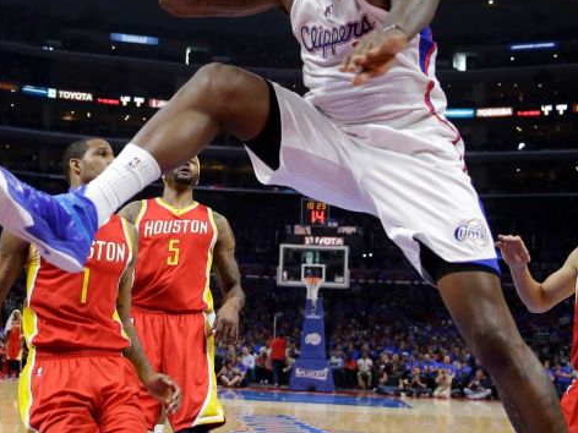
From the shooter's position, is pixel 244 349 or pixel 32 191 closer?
pixel 32 191

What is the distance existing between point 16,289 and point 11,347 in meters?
26.6

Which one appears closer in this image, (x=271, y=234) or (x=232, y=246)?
(x=232, y=246)

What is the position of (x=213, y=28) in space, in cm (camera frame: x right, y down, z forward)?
(-366, -917, 4107)

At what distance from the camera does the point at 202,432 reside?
495 cm

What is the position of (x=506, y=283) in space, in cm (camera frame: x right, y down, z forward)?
(934, 287, 3591)

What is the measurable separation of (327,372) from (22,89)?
78.2 ft

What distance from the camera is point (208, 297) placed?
5738 mm

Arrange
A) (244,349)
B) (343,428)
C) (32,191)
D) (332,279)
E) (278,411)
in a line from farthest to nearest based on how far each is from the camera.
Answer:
1. (244,349)
2. (332,279)
3. (278,411)
4. (343,428)
5. (32,191)

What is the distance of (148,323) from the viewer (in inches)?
215

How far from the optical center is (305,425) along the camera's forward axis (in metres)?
13.3

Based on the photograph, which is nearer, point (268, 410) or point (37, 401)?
point (37, 401)

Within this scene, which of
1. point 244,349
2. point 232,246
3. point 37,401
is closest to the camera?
point 37,401

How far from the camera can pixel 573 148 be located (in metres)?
36.5

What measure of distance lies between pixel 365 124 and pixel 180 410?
2618 mm

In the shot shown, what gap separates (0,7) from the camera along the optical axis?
128 feet

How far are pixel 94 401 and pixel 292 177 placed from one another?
1.58 m

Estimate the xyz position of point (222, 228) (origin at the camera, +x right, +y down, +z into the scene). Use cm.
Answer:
(-47, 8, 602)

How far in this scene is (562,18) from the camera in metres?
38.2

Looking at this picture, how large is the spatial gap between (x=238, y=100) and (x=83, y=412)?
70.8 inches

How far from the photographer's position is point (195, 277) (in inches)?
223

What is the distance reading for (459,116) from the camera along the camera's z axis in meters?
39.2

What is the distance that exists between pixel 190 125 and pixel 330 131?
54 cm
